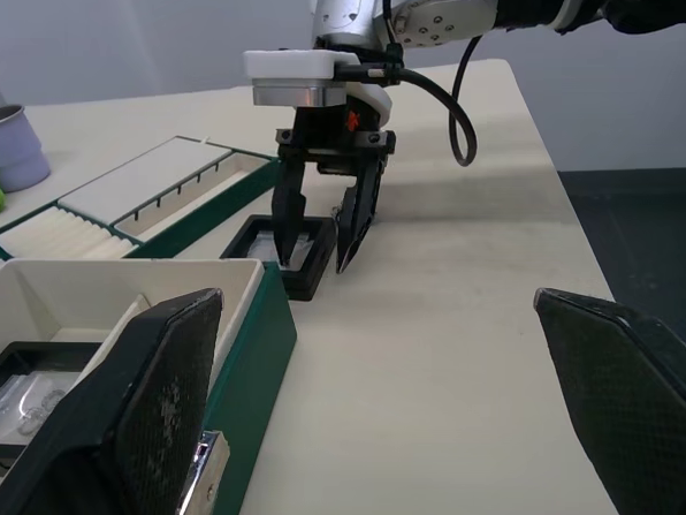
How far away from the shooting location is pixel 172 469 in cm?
7.1

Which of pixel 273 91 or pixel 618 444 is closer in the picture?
pixel 618 444

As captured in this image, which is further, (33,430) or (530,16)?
(530,16)

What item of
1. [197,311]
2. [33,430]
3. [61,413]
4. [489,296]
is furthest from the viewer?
[489,296]

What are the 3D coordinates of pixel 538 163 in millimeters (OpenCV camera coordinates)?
(164, -79, 383)

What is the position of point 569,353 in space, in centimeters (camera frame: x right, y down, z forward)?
(4.3, 1.8, 8.6)

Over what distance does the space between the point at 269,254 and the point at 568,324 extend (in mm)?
261

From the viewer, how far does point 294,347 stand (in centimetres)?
25.9

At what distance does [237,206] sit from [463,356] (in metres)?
0.24

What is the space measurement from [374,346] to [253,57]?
16.0 centimetres

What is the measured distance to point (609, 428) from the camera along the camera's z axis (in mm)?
74

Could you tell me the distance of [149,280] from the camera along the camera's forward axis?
24.6 cm

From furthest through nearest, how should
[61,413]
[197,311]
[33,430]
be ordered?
[33,430] → [197,311] → [61,413]

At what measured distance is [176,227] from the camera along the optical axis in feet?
1.14

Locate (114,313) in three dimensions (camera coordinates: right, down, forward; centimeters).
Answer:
(-13.5, 3.3, 26.7)

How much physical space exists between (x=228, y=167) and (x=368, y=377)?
0.28 metres

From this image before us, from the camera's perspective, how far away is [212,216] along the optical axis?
37.1 centimetres

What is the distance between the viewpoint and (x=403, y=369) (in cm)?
23.6

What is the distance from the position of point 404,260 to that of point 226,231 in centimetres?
15.2

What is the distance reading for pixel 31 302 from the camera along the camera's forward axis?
0.874 ft

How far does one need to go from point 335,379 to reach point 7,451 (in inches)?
6.07

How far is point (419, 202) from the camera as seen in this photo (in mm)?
359

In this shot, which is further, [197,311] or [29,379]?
[29,379]
